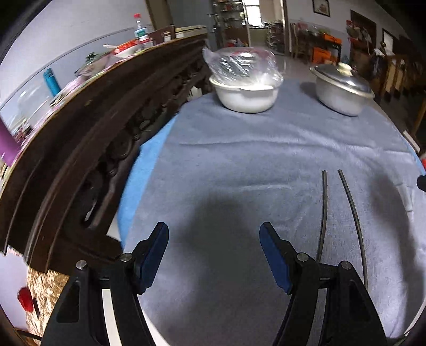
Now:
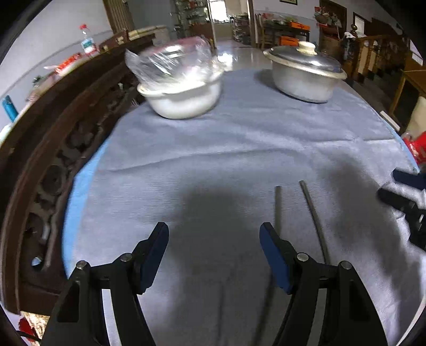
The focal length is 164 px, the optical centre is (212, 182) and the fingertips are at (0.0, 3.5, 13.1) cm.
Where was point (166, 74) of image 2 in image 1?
[244, 74]
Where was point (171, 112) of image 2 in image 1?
[238, 106]
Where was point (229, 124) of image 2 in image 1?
[285, 122]
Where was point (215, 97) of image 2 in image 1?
[274, 99]
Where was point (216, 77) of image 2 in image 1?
[280, 84]
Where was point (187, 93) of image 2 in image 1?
[257, 92]
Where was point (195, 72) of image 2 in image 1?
[265, 77]
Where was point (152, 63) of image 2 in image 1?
[233, 63]
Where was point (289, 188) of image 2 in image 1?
[332, 173]
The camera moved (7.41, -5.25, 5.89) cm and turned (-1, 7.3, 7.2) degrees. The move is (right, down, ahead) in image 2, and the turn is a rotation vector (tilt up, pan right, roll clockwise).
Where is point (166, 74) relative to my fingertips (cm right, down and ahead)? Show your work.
Match in image 1: (244, 74)
Lens distortion: too large to triangulate
Depth by eye ≈ 22.1 cm
Right of the camera ≈ -7.7 cm
Down from the camera ≈ -18.0 cm
Offset = (right, down, depth) - fingertips = (-7.7, -18.0, 22.1) - (0.0, 3.5, 13.1) = (-7.7, -21.5, 9.0) cm
Would the fingertips close on that exact spot? no
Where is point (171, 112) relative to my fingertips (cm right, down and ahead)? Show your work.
Match in image 1: (238, 106)
Lens distortion: too large to triangulate
Depth by eye ≈ 29.0 cm
Right of the camera ≈ -8.1 cm
Down from the camera ≈ -13.5 cm
Offset = (right, down, depth) - fingertips = (-8.1, -13.5, 29.0) - (0.0, 3.5, 13.1) = (-8.1, -17.0, 15.9) cm
Would the fingertips close on that exact spot? no
